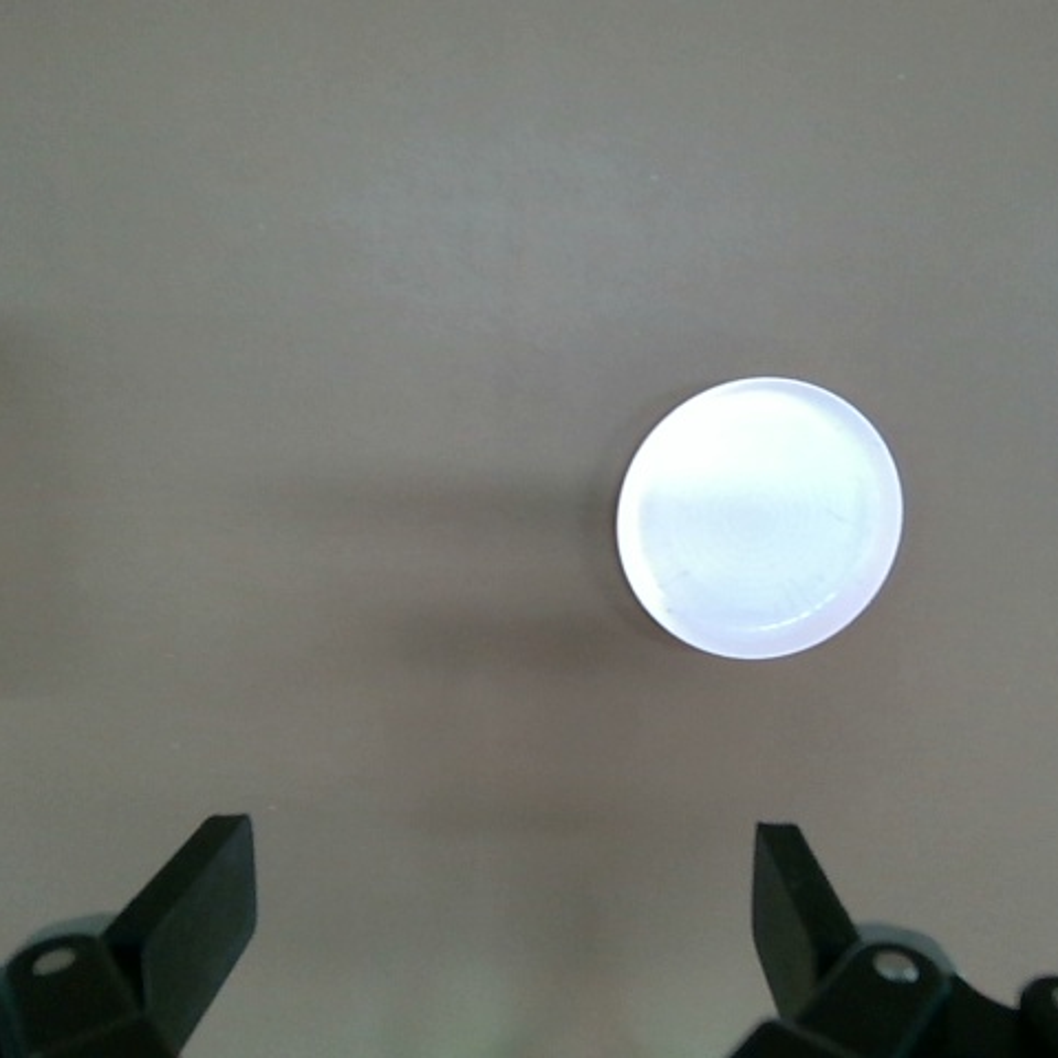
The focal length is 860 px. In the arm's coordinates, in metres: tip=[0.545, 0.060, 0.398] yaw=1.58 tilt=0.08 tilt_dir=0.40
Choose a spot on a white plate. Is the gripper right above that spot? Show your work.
White plate: pixel (761, 508)
Going straight down, the gripper lands at: (526, 509)
Error right in the picture ≈ 0.154 m
Error up in the picture ≈ -0.001 m
Picture right, in the arm's axes = (cos(yaw), sin(yaw)) = (cos(1.58), sin(1.58)) = (-0.009, 1.000)
Picture up, in the arm's axes = (-sin(yaw), cos(yaw)) = (-1.000, -0.009)
Move = error right * picture right + error up * picture up = 0.154 * (-0.009, 1.000) + (-0.001) * (-1.000, -0.009) = (0.000, 0.154) m
New position = tip + move = (0.545, 0.060) + (0.000, 0.154) = (0.545, 0.214) m
Distance to move = sqrt(0.000^2 + 0.154^2) = 0.154 m
Lined up (within 0.02 m)? 0.154 >= 0.02, so no
